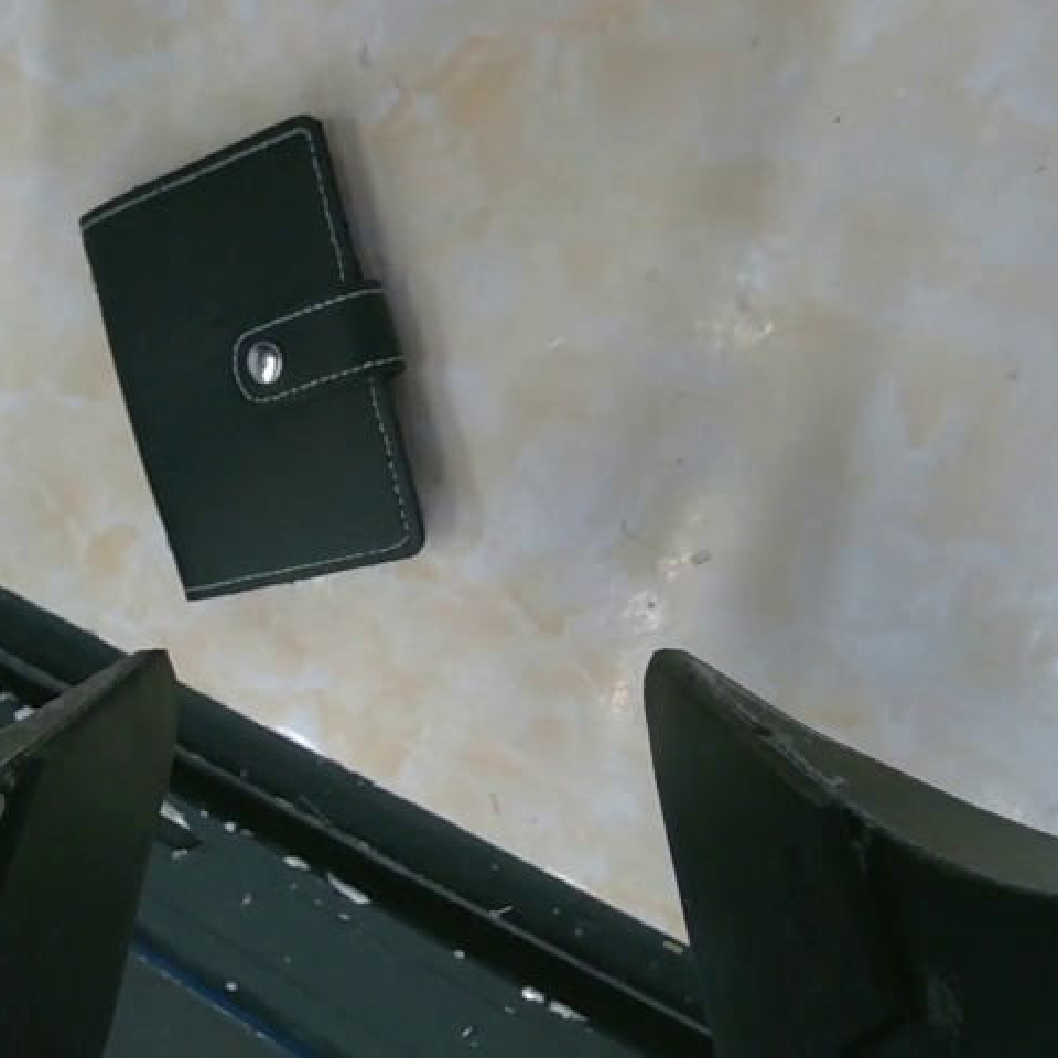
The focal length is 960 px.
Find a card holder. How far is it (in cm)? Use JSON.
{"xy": [256, 351], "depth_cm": 22.5}
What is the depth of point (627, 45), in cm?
19.6
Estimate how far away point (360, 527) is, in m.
0.23
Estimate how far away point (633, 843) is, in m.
0.23
